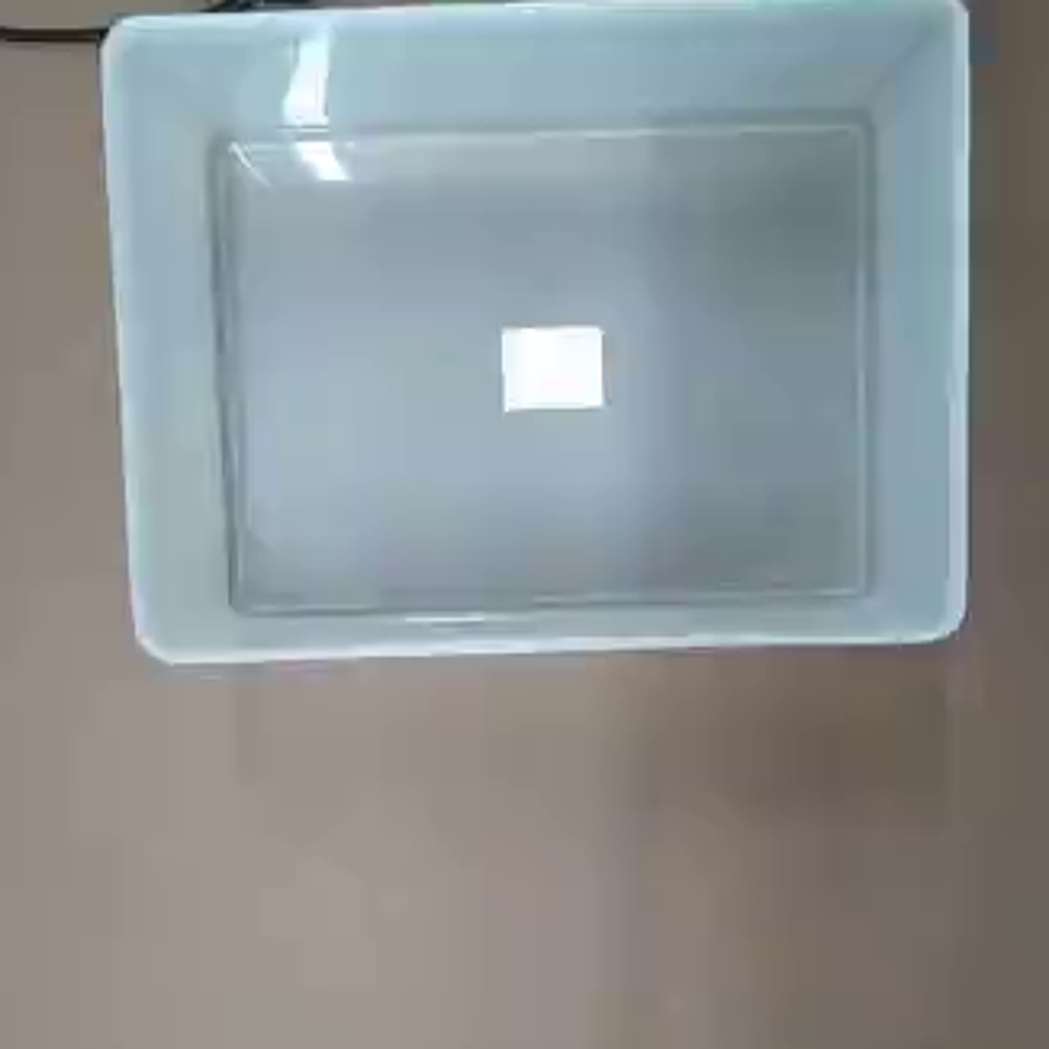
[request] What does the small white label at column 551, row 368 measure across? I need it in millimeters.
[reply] Around 46 millimeters, I'd say.
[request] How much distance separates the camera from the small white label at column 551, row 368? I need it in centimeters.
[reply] The small white label at column 551, row 368 sits about 57.1 centimeters away.
